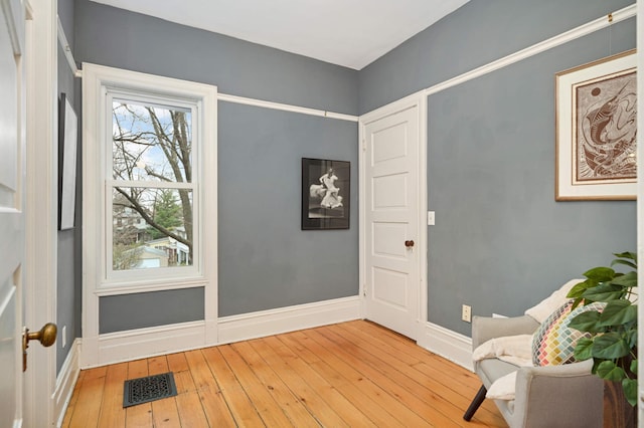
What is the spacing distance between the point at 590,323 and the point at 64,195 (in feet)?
8.26

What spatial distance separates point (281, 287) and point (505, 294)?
6.34 feet

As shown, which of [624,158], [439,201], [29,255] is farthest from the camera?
[439,201]

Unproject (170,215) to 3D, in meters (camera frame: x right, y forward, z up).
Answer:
(-1.32, 2.99, -0.01)

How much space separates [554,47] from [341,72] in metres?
2.09

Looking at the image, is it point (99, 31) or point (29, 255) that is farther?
point (99, 31)

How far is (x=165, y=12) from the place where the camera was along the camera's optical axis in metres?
2.73

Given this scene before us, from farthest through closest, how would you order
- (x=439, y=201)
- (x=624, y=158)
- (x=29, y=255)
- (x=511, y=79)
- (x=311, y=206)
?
(x=311, y=206) > (x=439, y=201) > (x=511, y=79) > (x=624, y=158) > (x=29, y=255)

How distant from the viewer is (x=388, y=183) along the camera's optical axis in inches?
133

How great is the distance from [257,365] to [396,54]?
9.89 feet

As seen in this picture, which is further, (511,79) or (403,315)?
(403,315)

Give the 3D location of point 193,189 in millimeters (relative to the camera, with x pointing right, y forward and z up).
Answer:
(-1136, 3043, 218)

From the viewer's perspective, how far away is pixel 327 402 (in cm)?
212

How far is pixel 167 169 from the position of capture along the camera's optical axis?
9.75ft

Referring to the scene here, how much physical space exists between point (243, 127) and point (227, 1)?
98 cm

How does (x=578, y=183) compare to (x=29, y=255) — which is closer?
(x=29, y=255)

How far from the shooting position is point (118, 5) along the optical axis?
8.64 ft

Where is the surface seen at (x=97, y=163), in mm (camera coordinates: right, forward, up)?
(-1686, 2576, 381)

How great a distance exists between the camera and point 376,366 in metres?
2.61

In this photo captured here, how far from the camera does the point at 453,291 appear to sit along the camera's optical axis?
273cm

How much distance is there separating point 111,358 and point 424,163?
2.95 meters

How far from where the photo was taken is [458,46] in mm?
2680

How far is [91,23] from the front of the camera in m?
2.57
